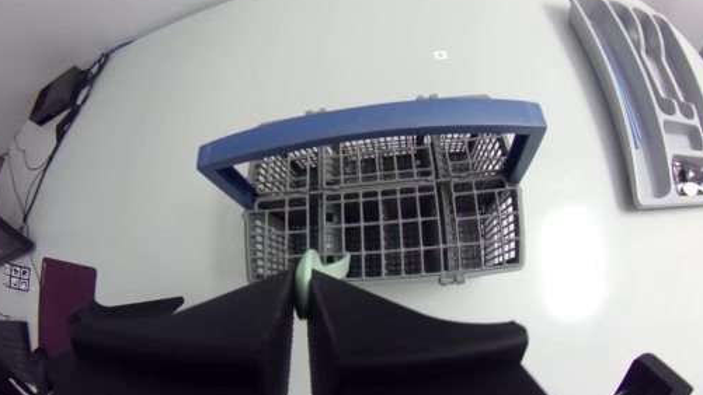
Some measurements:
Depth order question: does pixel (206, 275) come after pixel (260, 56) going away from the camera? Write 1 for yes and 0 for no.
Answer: 0
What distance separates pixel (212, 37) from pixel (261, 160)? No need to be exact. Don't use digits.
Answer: sixteen inches
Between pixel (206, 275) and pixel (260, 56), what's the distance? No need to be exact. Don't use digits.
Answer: fourteen inches
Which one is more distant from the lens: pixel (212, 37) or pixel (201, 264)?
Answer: pixel (212, 37)
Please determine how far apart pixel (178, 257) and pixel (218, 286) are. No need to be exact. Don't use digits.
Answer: three inches
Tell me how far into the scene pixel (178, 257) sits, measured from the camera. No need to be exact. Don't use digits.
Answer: fifteen inches
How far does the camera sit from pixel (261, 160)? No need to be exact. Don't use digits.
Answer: eleven inches
